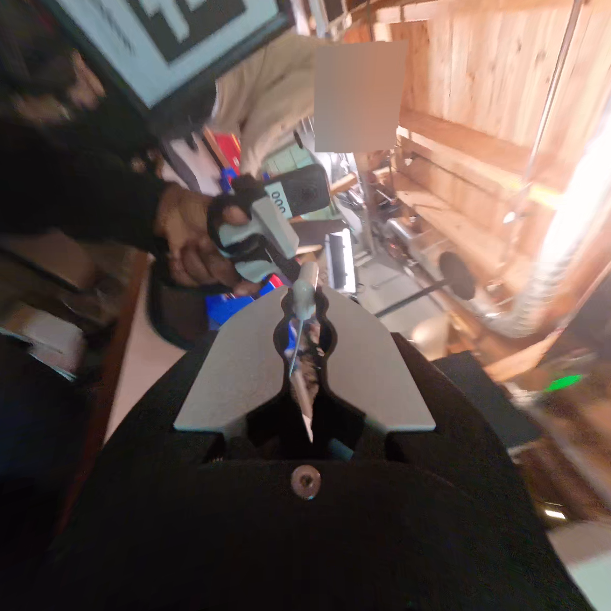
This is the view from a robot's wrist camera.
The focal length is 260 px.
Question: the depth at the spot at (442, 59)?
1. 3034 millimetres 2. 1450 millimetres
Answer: 1

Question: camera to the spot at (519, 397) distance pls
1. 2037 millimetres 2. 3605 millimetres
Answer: 2

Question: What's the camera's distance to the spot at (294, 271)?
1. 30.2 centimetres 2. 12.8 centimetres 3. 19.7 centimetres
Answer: 3

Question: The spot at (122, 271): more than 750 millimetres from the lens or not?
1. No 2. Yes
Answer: 2

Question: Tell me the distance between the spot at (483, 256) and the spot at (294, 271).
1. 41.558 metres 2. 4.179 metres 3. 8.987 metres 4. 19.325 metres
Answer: 2

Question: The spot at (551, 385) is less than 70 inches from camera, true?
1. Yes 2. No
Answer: 2

